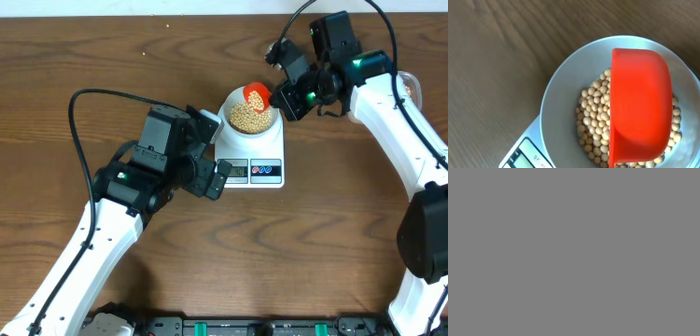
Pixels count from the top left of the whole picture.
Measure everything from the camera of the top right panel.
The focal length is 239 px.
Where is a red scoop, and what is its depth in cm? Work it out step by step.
Pixel: (640, 105)
Edge pixels: (610, 119), (673, 120)
Span in the image = sqrt((673 - 610)^2 + (120 - 119)^2) = 63 px
Actual span: about 2.6 cm
Distance from the camera = focal length * actual span / span in the image = 239 * 2.6 / 63 = 9.9 cm
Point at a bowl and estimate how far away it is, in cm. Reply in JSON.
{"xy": [559, 101], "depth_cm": 19.8}
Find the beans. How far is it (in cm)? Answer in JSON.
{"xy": [596, 137], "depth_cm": 20.7}
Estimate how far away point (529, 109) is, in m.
0.287
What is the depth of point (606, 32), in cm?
27.3
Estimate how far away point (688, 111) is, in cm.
17.3
